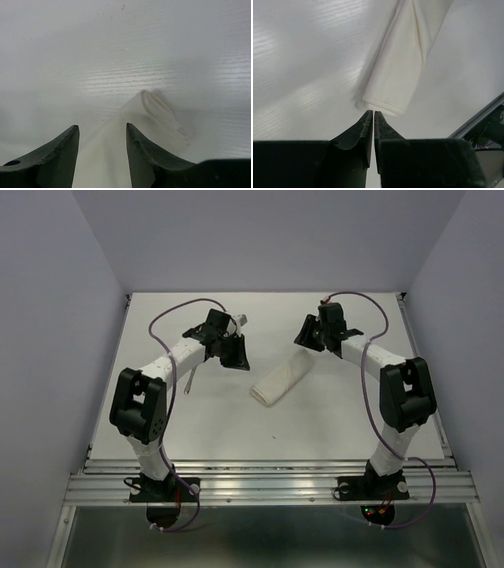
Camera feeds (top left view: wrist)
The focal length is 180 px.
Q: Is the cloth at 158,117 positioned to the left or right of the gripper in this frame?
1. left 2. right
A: 2.
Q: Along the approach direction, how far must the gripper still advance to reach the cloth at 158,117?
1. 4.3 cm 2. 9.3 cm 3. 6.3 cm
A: 1.
